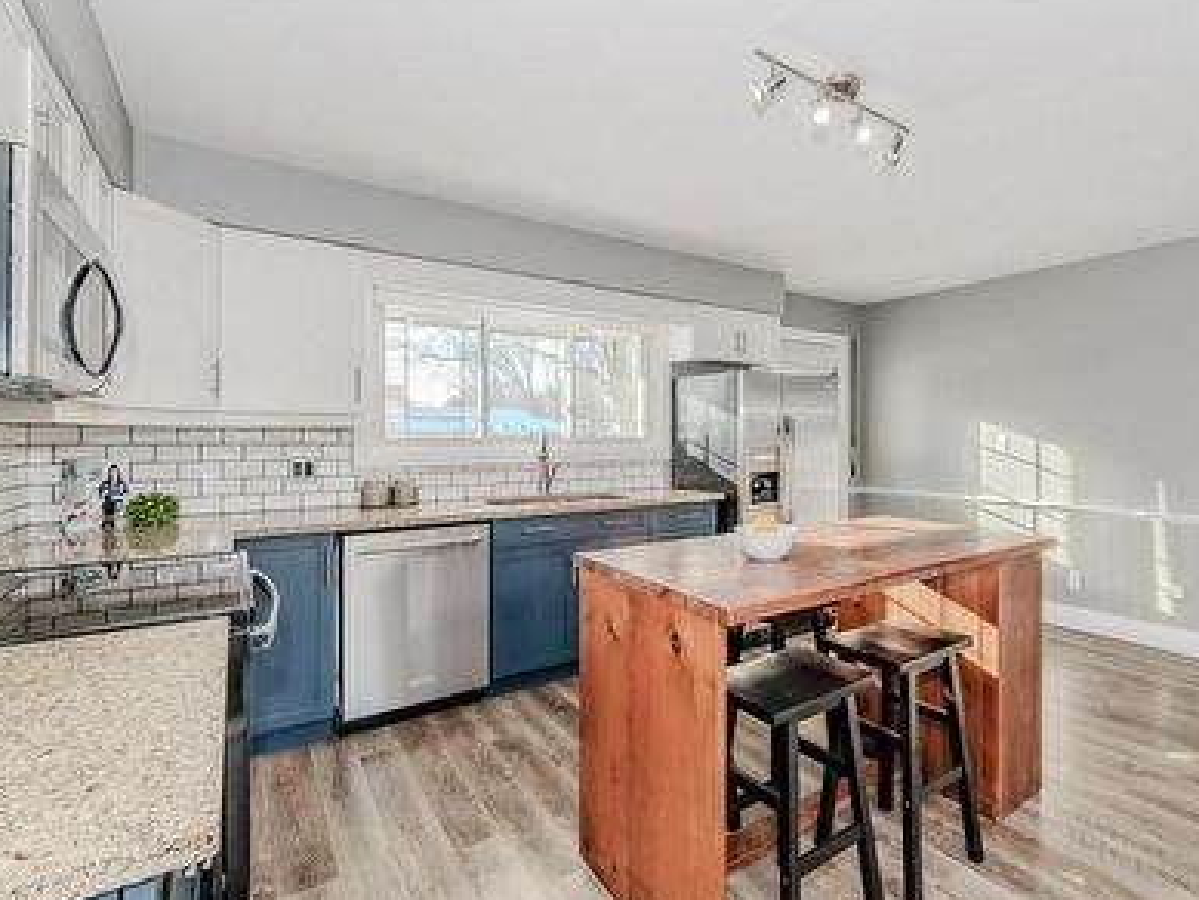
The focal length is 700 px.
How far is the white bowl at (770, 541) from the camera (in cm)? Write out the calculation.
Opposite edges: (738, 543), (795, 542)
True size ≈ 16.7 cm
Size in the image = √((795 - 738)² + (543 - 542)²) = 57 px
Depth = focal length · true size / size in the image = 700 · 16.7 / 57 = 205.1 cm
